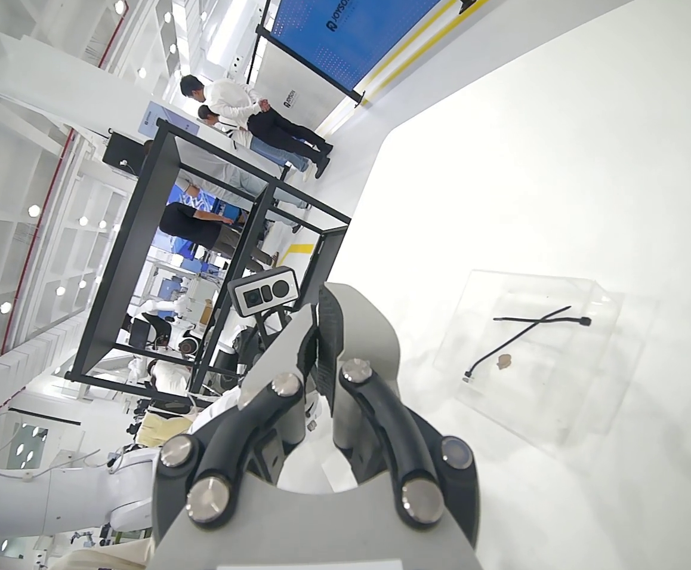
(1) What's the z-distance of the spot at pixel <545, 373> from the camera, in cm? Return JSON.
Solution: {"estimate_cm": 21.3}
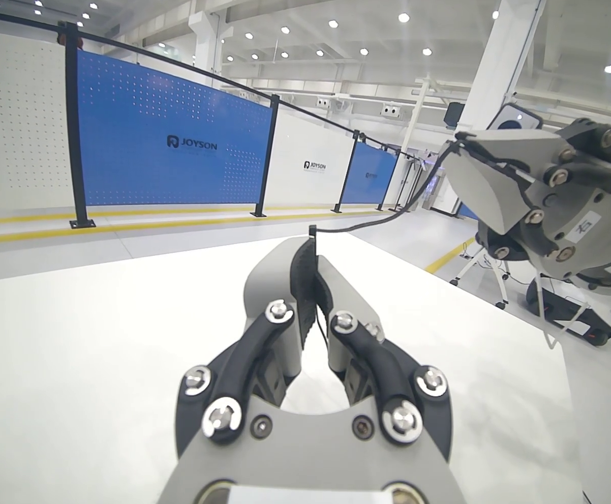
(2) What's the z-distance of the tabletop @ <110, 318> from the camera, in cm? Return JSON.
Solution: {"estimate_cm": 27.1}
